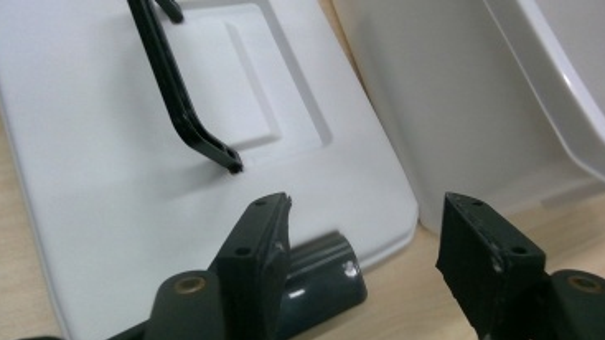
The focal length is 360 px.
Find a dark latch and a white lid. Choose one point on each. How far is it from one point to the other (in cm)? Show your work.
Dark latch: at (325, 276), depth ~ 16.4 cm
White lid: at (147, 149), depth ~ 17.2 cm
Offset across the image ~ 10.4 cm
Depth offset = 17.2 - 16.4 = 0.8 cm
Distance = sqrt(offset across the image**2 + depth offset**2) = sqrt(10.4**2 + 0.8**2) = 10.4 cm
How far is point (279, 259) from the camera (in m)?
0.085
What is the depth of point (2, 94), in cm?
16.4
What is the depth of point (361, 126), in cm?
21.2
